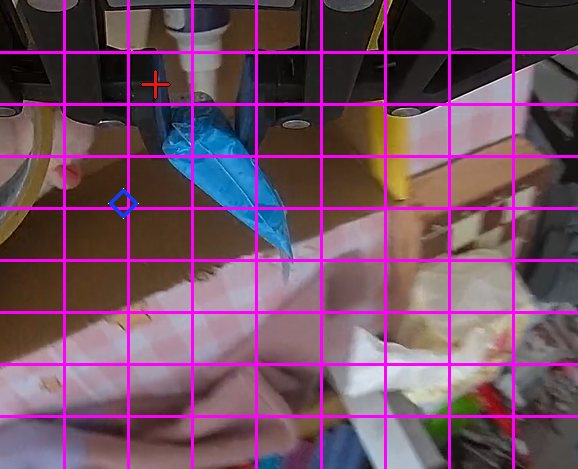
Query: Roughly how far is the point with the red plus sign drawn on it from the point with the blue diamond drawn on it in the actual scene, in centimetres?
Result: 17.4 centimeters.
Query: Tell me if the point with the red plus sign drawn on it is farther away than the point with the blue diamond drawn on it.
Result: No.
